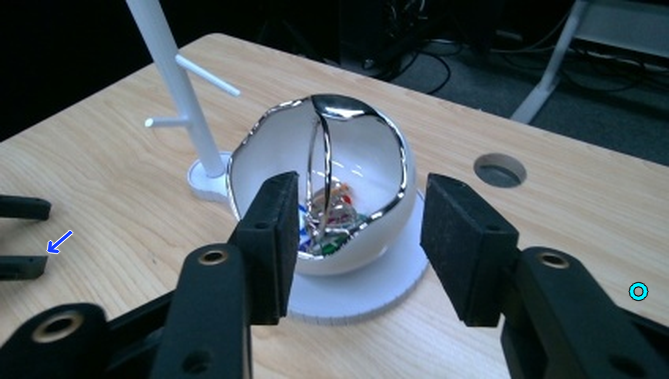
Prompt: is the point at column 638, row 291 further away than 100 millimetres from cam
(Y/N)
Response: Y

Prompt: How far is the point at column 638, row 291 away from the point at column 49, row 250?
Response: Roughly 503 millimetres in a straight line.

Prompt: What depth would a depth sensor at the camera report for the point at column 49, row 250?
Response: About 326 millimetres.

